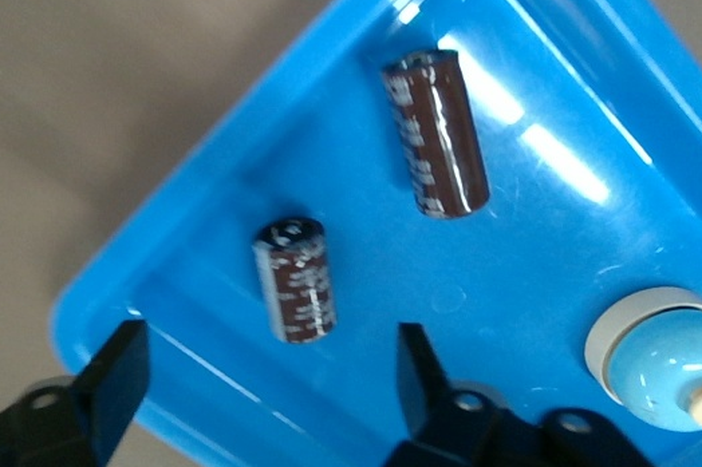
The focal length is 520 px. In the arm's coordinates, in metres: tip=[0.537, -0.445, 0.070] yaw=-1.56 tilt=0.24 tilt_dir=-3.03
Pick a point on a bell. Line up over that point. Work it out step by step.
Bell: pixel (662, 359)
Spot straight below the gripper: (275, 278)
Offset right in the image ≈ 0.168 m
Offset up in the image ≈ -0.046 m
Image right, in the arm's axes = (cos(yaw), sin(yaw)) = (cos(-1.56), sin(-1.56)) = (0.011, -1.000)
Image up, in the arm's axes = (-sin(yaw), cos(yaw)) = (1.000, 0.011)
Move = offset right * image right + offset up * image up = 0.168 * (0.011, -1.000) + (-0.046) * (1.000, 0.011) = (-0.044, -0.169) m
Target = tip + move = (0.537, -0.445) + (-0.044, -0.169) = (0.493, -0.614) m
Length of the move = sqrt((-0.044)^2 + (-0.169)^2) = 0.175 m
Lined up before the move (within 0.02 m)? 0.175 >= 0.02, so no
